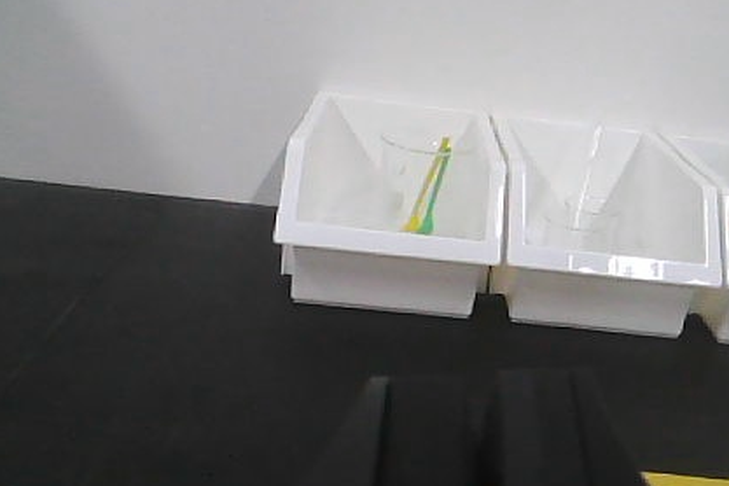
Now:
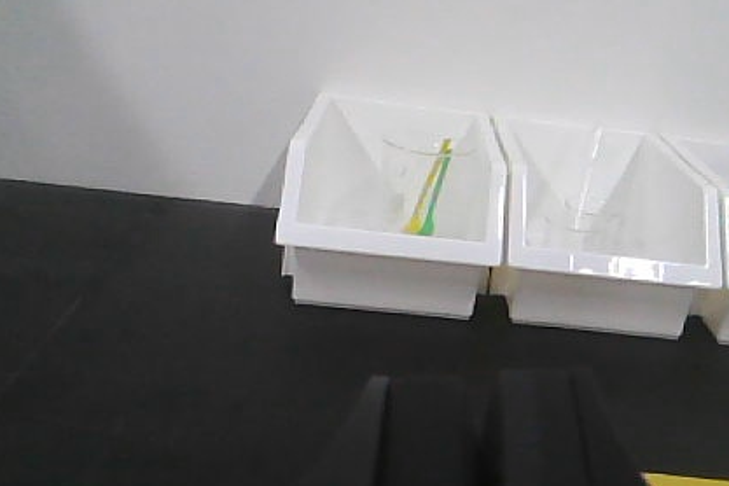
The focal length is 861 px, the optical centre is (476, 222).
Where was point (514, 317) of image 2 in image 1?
[514, 316]
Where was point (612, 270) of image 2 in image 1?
[612, 269]
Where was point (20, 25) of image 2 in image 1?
[17, 23]
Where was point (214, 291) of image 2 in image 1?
[212, 290]
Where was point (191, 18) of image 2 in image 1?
[189, 16]
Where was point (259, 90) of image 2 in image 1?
[258, 88]
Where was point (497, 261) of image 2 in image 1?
[496, 260]
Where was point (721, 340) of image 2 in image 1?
[720, 339]
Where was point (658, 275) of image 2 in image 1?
[657, 274]
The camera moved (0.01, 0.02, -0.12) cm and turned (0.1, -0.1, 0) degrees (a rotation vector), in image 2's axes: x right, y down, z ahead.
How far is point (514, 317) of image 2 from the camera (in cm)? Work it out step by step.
Match in image 1: (514, 316)
Lens distortion: small
Without the rotation = (514, 316) rotated by (-0.1, 0.1, 0) degrees = (516, 318)
Shift in x = 516 - 514 = 2 px, too small to triangulate
Estimated depth ≈ 63.6 cm
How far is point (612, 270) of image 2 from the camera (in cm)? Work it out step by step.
Match in image 1: (612, 269)
Lens distortion: small
Without the rotation = (612, 269) rotated by (-0.1, 0.1, 0) degrees = (614, 271)
Shift in x = 614 - 612 = 2 px, too small to triangulate
Estimated depth ≈ 60.2 cm
